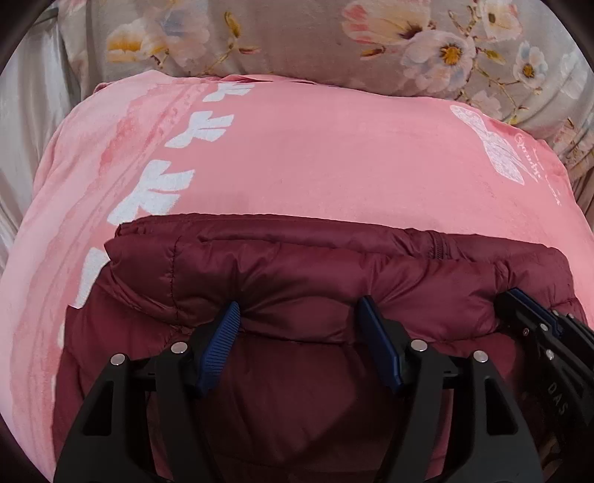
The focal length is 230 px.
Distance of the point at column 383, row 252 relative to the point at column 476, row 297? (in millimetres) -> approximately 68 millimetres
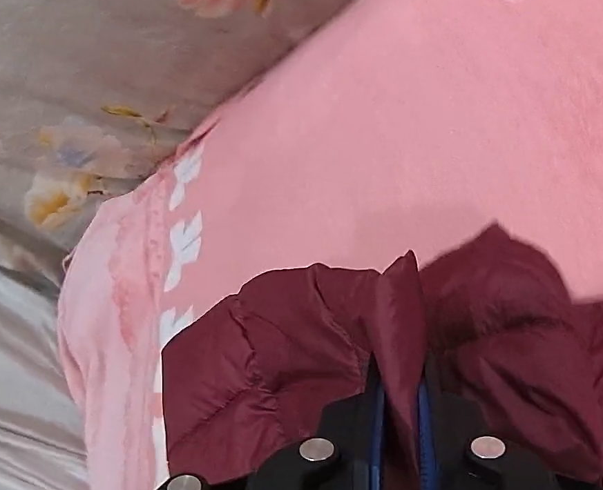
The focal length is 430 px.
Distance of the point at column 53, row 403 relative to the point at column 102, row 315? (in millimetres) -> approximately 243 millimetres
